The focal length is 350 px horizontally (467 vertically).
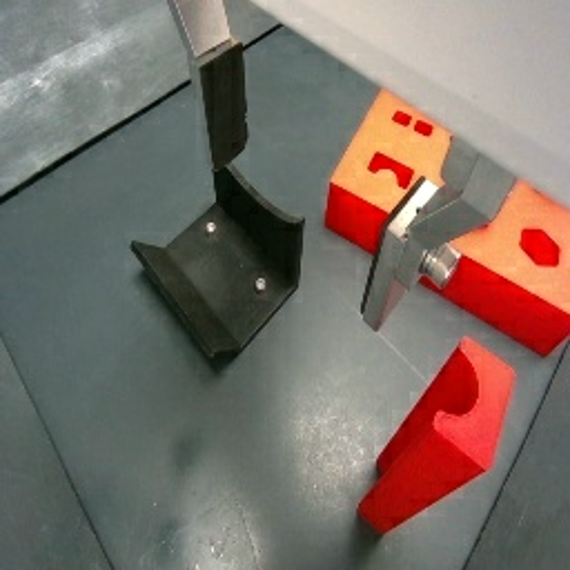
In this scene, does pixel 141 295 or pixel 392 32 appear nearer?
pixel 392 32

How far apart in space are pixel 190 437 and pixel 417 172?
0.282m

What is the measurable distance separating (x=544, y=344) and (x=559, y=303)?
0.039 meters

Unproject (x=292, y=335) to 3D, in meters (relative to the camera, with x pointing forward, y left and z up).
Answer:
(0.322, -0.013, -0.035)

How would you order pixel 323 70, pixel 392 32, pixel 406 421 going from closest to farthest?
1. pixel 392 32
2. pixel 406 421
3. pixel 323 70

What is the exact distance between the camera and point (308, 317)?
0.331 metres

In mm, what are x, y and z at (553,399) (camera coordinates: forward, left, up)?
(284, -227, -71)

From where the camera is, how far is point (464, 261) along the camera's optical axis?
30.7 cm

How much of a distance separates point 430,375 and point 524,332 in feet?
0.302

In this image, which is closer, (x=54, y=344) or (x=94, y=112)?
(x=54, y=344)

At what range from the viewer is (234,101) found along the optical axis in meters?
0.149

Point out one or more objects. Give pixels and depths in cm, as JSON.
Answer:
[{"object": "board", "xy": [368, 212], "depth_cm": 33.4}, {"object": "fixture", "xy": [223, 268], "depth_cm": 34.5}]

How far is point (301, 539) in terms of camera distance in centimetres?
25.0

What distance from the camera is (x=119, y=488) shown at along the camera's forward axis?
0.863ft

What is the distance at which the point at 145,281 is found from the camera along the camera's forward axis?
345 mm

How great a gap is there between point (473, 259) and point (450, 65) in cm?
26.9

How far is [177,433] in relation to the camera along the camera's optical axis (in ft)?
0.925

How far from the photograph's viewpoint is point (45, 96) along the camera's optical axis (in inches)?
15.78
